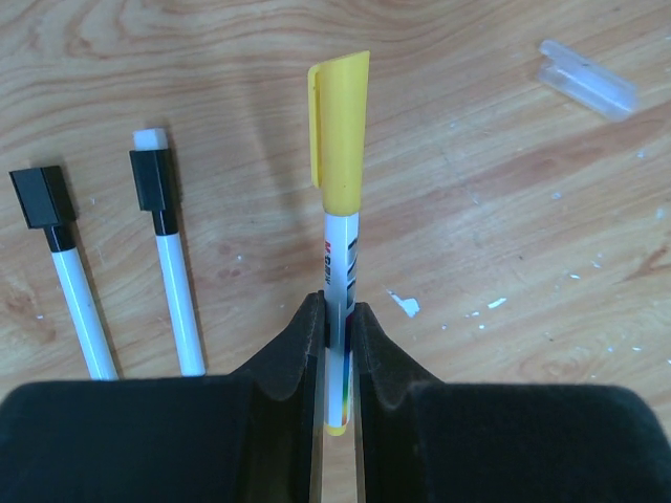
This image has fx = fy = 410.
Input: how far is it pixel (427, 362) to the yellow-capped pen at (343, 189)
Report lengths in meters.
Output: roughly 0.117 m
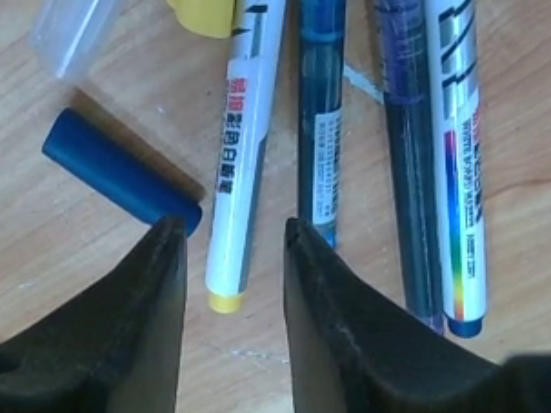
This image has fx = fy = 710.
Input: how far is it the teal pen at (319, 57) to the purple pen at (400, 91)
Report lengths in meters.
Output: roughly 0.019 m
